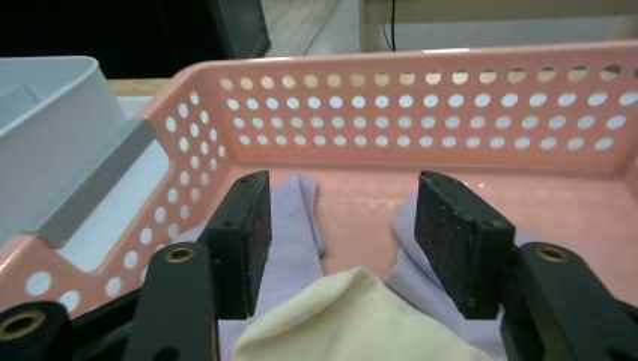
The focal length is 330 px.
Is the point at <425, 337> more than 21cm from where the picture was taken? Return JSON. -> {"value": false}
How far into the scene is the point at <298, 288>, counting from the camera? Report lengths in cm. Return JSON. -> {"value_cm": 17.5}
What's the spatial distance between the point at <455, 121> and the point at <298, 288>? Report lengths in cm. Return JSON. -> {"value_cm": 14.1}
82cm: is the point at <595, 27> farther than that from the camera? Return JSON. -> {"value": true}
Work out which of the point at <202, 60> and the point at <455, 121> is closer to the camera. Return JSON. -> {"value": "point at <455, 121>"}
